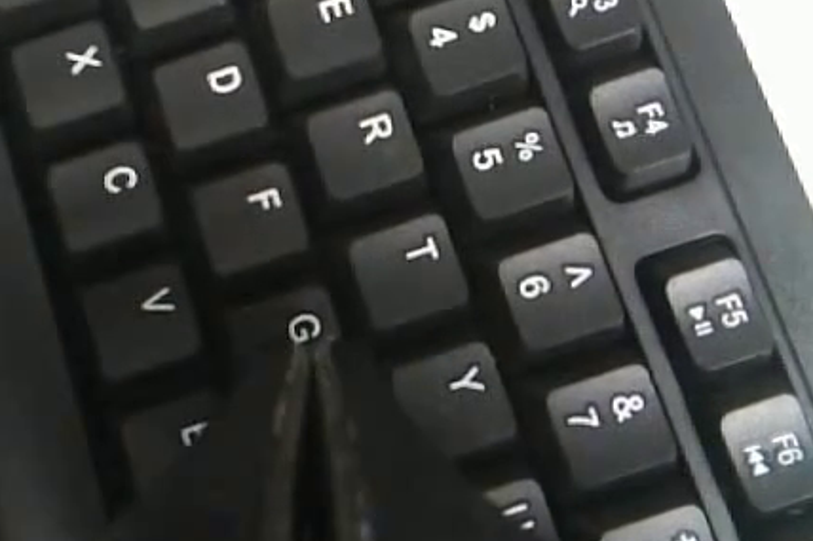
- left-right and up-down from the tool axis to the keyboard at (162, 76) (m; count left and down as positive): [+0.02, -0.04]
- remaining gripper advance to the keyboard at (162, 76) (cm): 3
